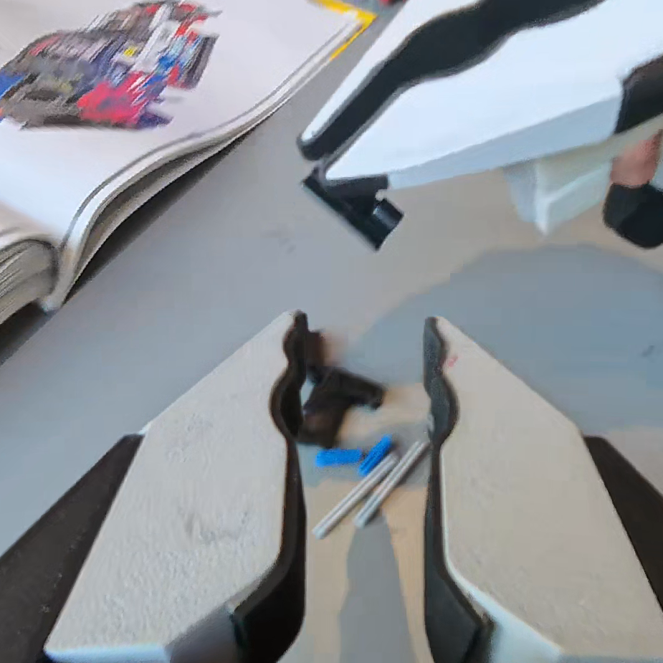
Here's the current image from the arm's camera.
Operator: The grey table located at <649, 357> or the spot at pixel <654, 180>, which one's closer?
Robot: spot at pixel <654, 180>
Operator: Is the spot at pixel <77, 62> farther from the camera than the black connector located at <335, 398>, or is it the other way around?
Robot: spot at pixel <77, 62>
Operator: Give me the depth of the spot at pixel <0, 602>. I need it in cm.
Robot: 6.9
Operator: What's the as-the-crow-flies distance from the black connector located at <335, 398> to the grey table located at <649, 357> (cm)?
Robot: 13.9
Operator: distance camera the spot at pixel <31, 27>
I need it in cm.
Robot: 33.2
Operator: From the camera, how far is the spot at pixel <464, 51> (cm)?
Robot: 14.4
